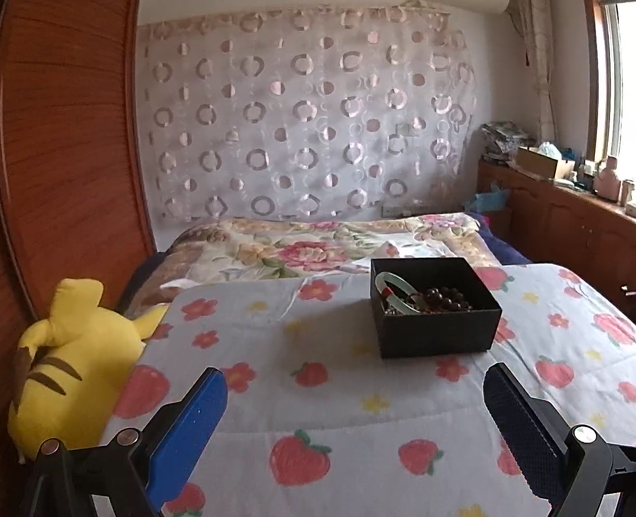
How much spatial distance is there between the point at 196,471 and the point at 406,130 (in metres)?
2.210

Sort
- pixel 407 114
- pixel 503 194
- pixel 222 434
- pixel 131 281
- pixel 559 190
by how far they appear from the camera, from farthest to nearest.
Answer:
pixel 407 114, pixel 503 194, pixel 559 190, pixel 131 281, pixel 222 434

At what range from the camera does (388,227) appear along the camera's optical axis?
1.432 meters

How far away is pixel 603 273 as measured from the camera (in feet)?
3.429

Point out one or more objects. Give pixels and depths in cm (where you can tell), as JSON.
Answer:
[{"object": "strawberry-print blanket", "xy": [357, 445], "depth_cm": 22.6}, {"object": "yellow plush toy", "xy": [71, 367]}, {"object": "dark brown bead bracelet", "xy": [443, 299]}, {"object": "wooden cabinet", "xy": [617, 232], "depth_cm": 94.9}, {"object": "pale green bangle", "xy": [399, 292]}, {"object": "wooden wardrobe", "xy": [61, 133]}]

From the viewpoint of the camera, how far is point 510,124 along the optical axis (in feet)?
6.481

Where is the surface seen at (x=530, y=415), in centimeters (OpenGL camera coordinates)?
(5.8, -4.3, -6.6)

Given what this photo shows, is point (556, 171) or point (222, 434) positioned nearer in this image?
point (222, 434)

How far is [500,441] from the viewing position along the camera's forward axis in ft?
0.669

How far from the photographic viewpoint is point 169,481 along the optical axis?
2.45 inches

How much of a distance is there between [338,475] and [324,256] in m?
1.018

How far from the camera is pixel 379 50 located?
1783 millimetres

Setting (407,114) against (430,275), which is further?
(407,114)

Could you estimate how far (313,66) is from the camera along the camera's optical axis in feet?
5.979

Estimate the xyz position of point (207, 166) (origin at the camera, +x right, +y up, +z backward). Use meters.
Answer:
(-0.765, 0.634, -2.048)

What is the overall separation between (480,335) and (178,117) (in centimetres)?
221.1

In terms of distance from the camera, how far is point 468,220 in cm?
140.7

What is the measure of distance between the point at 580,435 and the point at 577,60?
7.964ft
